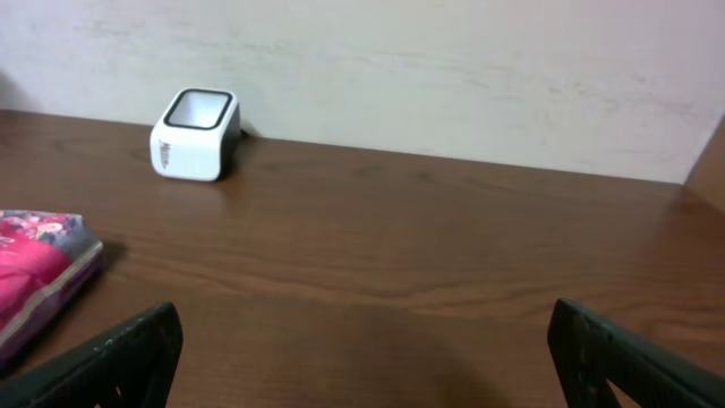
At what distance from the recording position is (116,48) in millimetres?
536

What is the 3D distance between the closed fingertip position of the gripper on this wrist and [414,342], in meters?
0.21

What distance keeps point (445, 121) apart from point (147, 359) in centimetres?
54.3

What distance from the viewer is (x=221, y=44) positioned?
526mm

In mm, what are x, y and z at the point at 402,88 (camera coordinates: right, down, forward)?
(64, -168, 545)

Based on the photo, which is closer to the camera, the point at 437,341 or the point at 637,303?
the point at 437,341

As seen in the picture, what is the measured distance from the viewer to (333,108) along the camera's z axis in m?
0.56

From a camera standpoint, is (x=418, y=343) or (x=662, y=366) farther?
(x=418, y=343)

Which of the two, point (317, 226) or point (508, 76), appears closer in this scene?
point (317, 226)

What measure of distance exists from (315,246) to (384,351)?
5.36 inches

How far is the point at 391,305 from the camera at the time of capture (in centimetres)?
31.7

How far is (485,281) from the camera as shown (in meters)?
0.35

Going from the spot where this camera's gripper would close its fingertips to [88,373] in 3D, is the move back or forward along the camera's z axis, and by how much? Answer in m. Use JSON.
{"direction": "back", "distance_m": 0.030}

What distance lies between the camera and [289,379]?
252 mm

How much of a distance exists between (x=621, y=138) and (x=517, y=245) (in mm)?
317

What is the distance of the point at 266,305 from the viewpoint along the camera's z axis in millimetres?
305

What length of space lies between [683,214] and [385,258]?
1.477 feet

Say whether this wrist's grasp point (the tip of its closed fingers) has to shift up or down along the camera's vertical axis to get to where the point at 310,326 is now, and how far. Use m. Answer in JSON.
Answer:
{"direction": "down", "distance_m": 0.064}

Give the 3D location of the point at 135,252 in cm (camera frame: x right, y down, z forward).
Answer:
(-21.2, 4.7, 34.5)

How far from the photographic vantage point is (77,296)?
29.4cm

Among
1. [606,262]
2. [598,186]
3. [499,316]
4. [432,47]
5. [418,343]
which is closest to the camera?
[418,343]

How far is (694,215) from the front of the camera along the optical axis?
1.667 ft

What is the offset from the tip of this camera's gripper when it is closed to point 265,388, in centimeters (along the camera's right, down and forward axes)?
(-6.3, 9.0, 15.0)

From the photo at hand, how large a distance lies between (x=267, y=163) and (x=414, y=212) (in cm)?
22.1

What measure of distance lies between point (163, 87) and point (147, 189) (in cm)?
20.8

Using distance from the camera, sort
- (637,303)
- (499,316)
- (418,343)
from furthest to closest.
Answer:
(637,303)
(499,316)
(418,343)

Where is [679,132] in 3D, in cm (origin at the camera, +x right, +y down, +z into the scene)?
(49.0, -10.8, 55.7)
